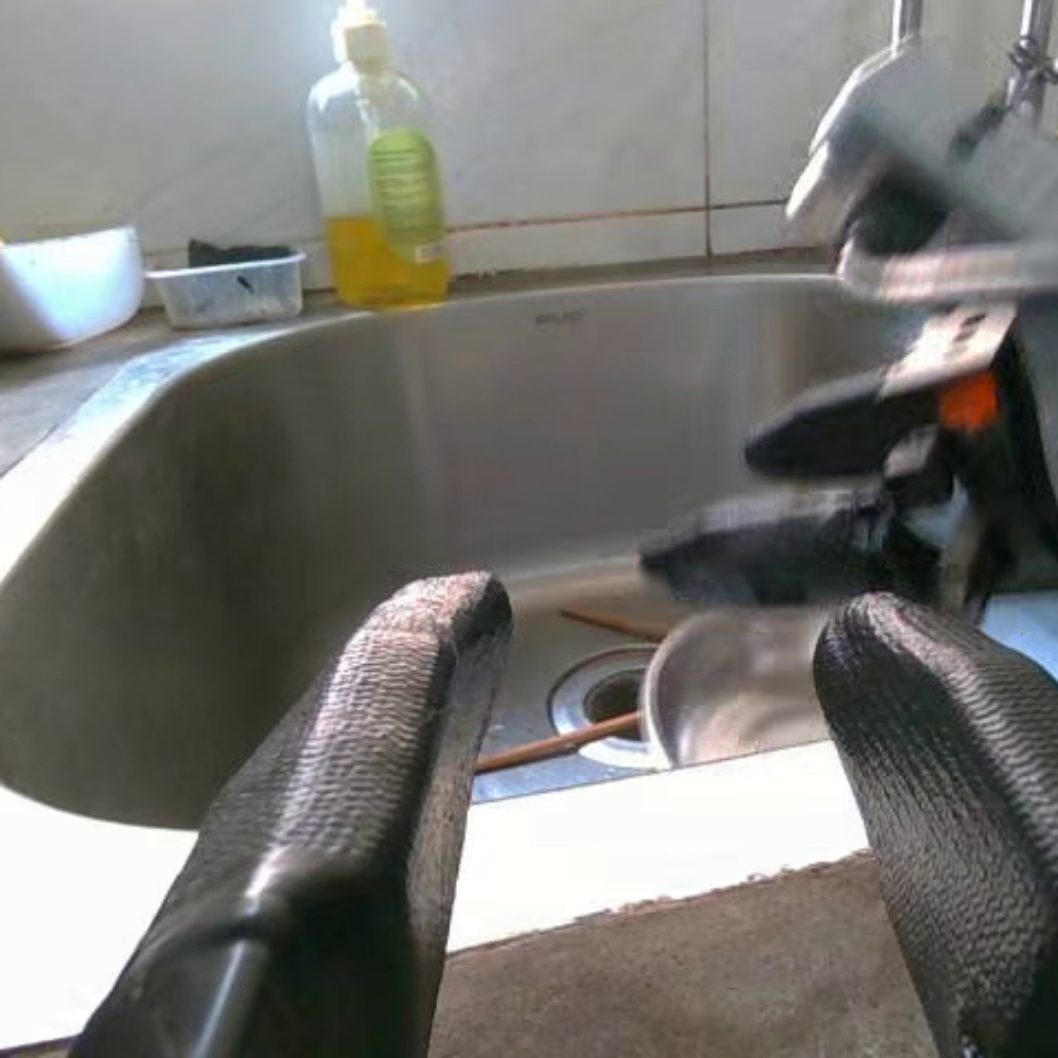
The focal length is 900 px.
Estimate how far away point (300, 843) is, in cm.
6.0
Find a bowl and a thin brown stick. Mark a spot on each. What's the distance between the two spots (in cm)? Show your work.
Bowl: pixel (40, 296), depth ≈ 43.5 cm
Thin brown stick: pixel (576, 737), depth ≈ 47.1 cm
Difference across the image ≈ 34.1 cm
Depth difference = 47.1 - 43.5 = 3.6 cm
Distance = sqrt(difference across the image^2 + depth difference^2) = sqrt(34.1^2 + 3.6^2) = 34.3 cm
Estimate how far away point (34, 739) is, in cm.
20.5
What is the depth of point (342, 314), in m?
0.501
